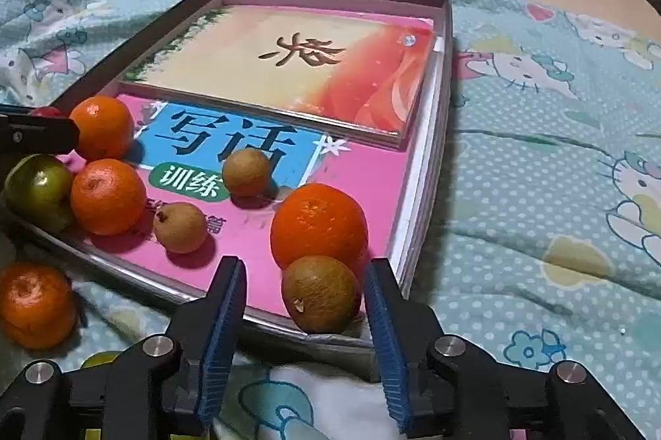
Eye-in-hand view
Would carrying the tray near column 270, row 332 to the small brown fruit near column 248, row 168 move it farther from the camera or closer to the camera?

farther

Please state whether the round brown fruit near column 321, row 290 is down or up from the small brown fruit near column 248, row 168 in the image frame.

down

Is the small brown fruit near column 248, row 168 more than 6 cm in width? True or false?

false

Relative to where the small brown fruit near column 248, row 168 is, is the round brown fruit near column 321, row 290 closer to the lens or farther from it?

closer

